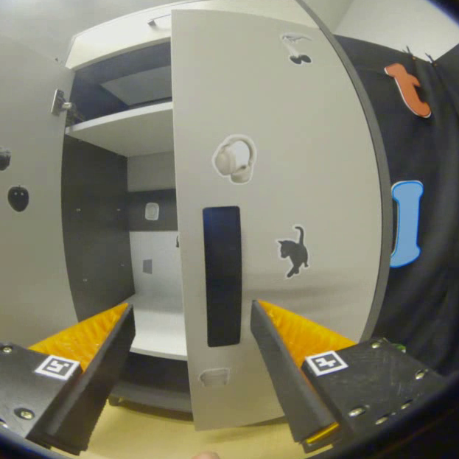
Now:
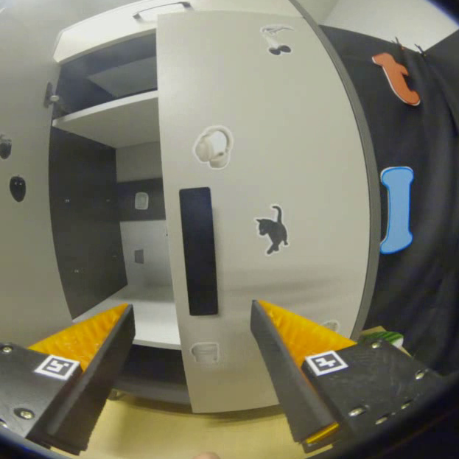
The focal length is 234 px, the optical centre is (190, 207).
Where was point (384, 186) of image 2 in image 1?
[394, 200]
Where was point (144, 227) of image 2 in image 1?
[154, 237]
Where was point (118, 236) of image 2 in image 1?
[127, 246]
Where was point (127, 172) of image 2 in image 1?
[138, 181]
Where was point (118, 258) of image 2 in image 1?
[126, 267]
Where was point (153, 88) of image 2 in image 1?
[168, 97]
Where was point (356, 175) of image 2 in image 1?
[369, 187]
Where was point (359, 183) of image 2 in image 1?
[372, 195]
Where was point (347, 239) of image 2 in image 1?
[361, 253]
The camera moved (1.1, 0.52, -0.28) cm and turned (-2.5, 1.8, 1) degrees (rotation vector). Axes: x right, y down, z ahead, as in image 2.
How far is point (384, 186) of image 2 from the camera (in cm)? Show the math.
In image 1: (394, 200)
Lens distortion: too large to triangulate
Depth by eye ≈ 52.7 cm
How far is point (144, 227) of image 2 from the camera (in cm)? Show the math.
In image 1: (154, 237)
Lens distortion: small
Corrected for the turn = (154, 237) rotated by (2.5, -1.8, -1) degrees = (147, 227)
Parallax in x = 147 - 144 = 3 px, too small to triangulate
Depth by eye ≈ 65.8 cm
